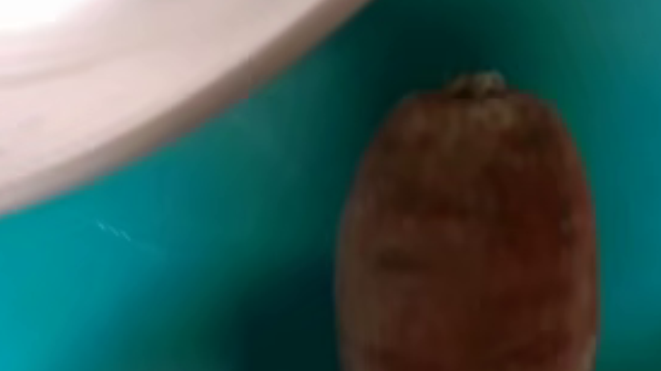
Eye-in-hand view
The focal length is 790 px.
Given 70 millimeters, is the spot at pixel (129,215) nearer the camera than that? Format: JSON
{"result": false}
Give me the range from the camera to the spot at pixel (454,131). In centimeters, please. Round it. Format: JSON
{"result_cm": 7}
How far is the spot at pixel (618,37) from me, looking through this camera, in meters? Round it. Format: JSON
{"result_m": 0.09}
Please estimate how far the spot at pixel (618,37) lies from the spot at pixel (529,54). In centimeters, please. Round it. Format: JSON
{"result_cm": 1}
